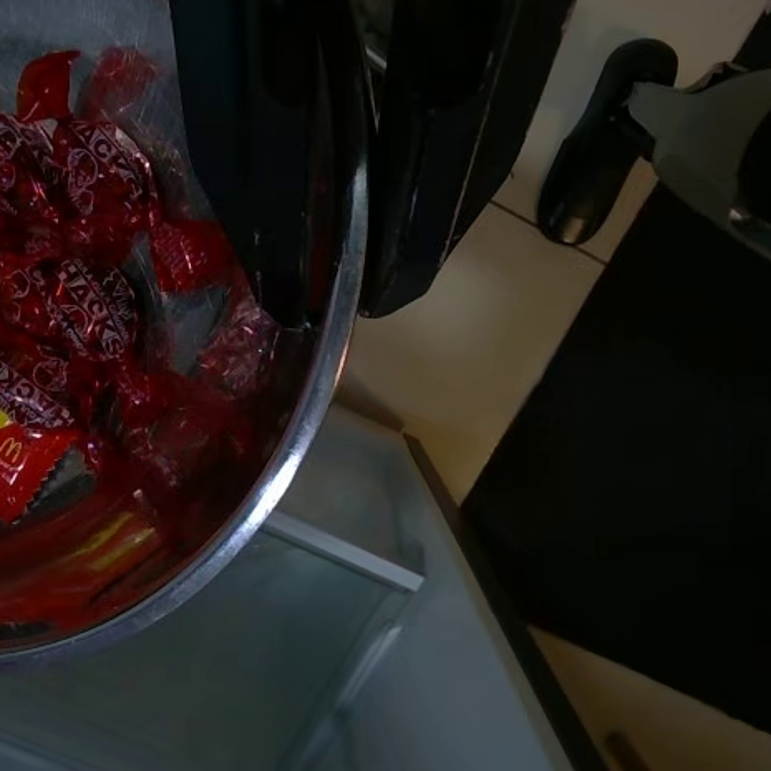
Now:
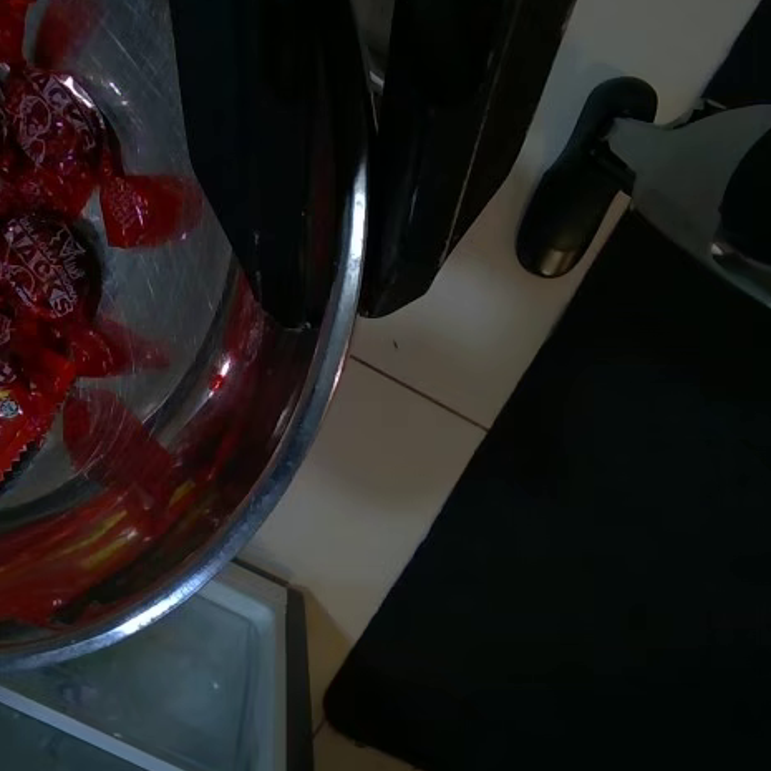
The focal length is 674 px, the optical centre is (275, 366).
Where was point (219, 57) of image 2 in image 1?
on the gripper
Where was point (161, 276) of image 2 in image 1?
moved
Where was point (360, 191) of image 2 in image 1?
moved
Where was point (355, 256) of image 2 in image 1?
moved
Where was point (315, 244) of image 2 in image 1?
on the gripper
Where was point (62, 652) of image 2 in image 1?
on the gripper
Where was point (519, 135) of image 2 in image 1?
on the gripper
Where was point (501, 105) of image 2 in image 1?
on the gripper
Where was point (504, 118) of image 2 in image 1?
on the gripper
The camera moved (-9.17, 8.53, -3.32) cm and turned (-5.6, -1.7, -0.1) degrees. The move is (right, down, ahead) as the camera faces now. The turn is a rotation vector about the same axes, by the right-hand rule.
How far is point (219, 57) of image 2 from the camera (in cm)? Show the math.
In image 1: it moves with the camera, so can't triangulate
Depth by eye ≈ 6.5 cm
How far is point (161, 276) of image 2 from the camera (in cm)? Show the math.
In image 1: it moved, so can't triangulate
Depth by eye ≈ 14.5 cm
